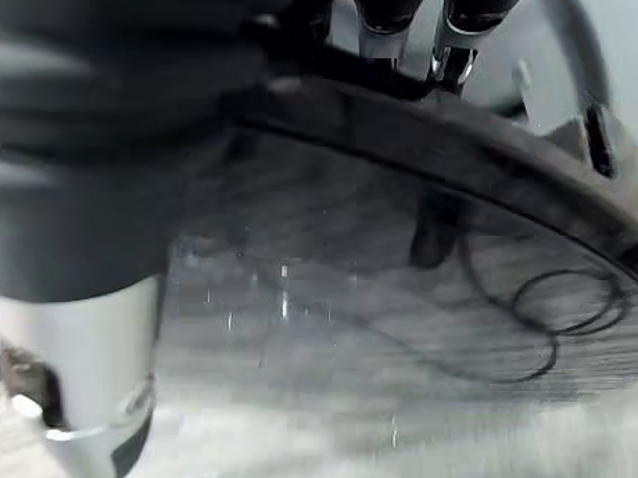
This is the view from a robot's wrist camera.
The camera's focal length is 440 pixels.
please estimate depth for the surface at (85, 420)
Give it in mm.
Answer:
about 81 millimetres
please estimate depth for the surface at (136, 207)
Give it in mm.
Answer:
about 61 millimetres
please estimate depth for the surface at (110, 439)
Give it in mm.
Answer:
about 90 millimetres
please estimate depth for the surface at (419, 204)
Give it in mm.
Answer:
about 93 millimetres
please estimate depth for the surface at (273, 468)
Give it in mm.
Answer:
about 713 millimetres
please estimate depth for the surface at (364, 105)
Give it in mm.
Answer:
about 77 millimetres
